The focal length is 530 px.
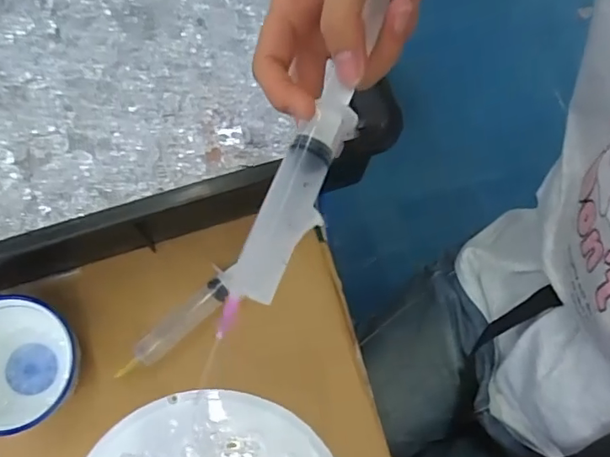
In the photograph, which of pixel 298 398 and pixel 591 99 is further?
pixel 298 398

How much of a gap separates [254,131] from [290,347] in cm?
17.9

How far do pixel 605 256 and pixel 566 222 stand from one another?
0.228 ft

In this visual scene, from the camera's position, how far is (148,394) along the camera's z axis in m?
0.400

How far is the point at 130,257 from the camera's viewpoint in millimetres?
446

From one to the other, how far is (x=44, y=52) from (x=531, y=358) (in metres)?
0.496

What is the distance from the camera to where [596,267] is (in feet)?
1.126

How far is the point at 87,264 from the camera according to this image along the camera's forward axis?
447 millimetres

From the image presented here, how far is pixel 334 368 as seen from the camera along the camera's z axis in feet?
1.369

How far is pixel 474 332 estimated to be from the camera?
0.530 m

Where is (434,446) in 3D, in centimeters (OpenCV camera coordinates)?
(13.9, 23.5, 54.2)

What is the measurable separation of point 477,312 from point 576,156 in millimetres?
195

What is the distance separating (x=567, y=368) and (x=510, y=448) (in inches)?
4.31

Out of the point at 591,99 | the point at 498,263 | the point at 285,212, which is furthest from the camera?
the point at 498,263

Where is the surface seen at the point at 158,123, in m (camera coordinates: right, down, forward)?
(-0.127, -0.086, 0.484)

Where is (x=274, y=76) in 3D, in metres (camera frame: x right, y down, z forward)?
(-0.014, -0.067, 0.259)

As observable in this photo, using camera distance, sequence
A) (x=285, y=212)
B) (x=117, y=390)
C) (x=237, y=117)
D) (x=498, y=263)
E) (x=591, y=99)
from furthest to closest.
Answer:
(x=498, y=263), (x=237, y=117), (x=117, y=390), (x=591, y=99), (x=285, y=212)

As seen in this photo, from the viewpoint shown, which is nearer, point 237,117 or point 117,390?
point 117,390

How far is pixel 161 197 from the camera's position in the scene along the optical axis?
379 mm

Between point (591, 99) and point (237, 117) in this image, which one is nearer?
point (591, 99)

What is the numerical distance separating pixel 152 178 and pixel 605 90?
0.338 metres

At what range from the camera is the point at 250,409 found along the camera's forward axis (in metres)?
0.240

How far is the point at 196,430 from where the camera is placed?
0.234 metres
